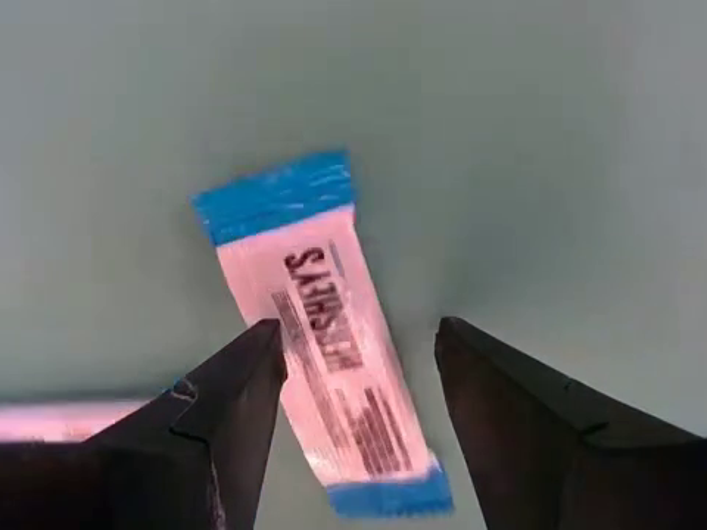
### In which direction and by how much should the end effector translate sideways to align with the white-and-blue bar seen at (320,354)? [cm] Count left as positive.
1.2

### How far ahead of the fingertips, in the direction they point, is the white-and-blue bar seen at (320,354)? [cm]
1.0

